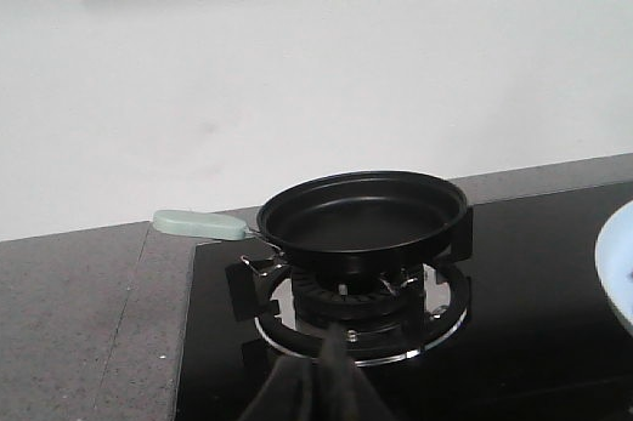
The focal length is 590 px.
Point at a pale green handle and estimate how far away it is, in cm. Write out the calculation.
Location: (195, 225)
Opposite edges: (152, 220), (247, 229)
Apparent size = √((247 - 152)² + (229 - 220)²) = 95 px
True size ≈ 6.6 cm
Depth = focal length · true size / apparent size = 590 · 6.6 / 95 = 41.0 cm
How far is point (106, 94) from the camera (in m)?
0.656
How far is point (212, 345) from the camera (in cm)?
47.5
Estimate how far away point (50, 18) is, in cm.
61.4
